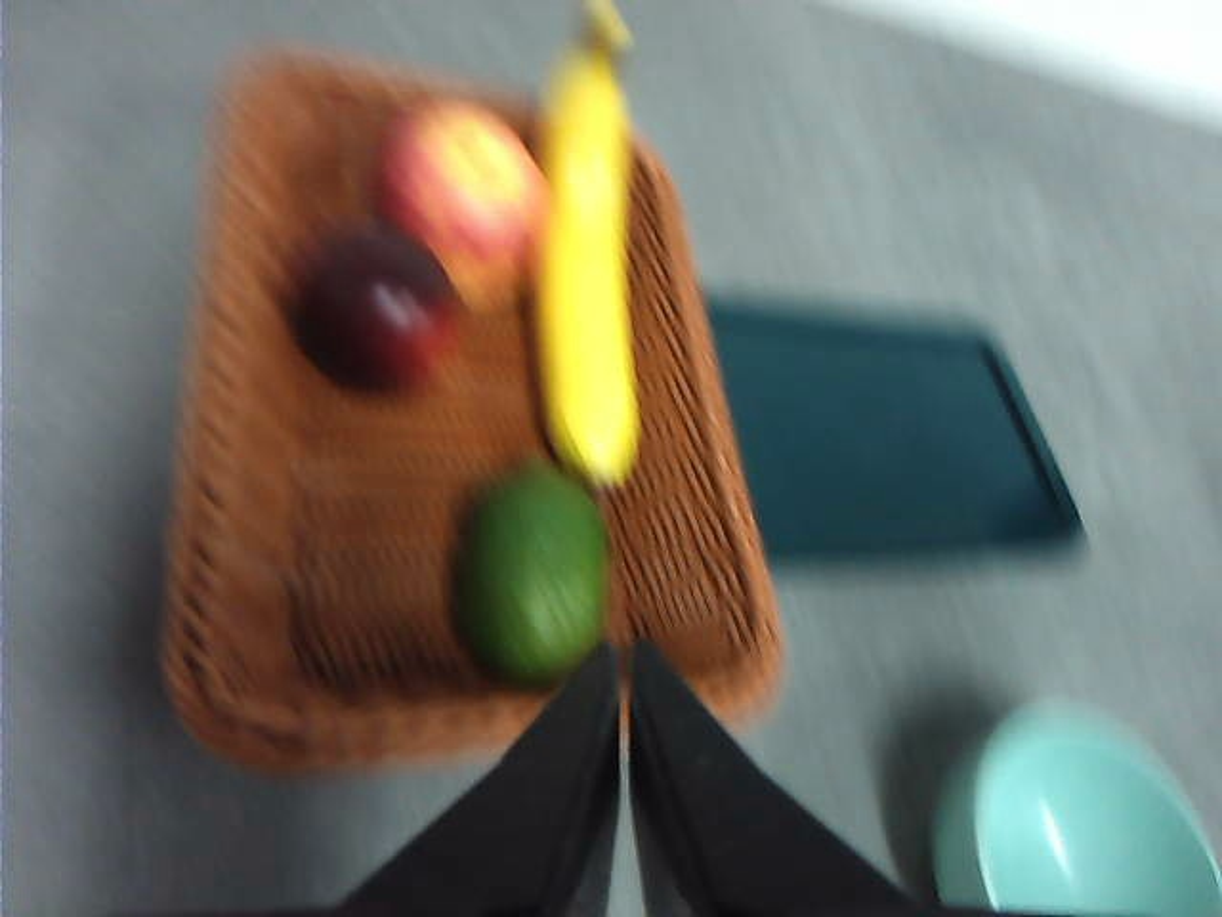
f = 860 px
If a person has spotted the banana, is looking rightward in the picture the right advice for finding the apple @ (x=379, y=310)?

no

If an object at the centre and the apple were listed from left to right, would the apple be listed before or after the centre object?

before

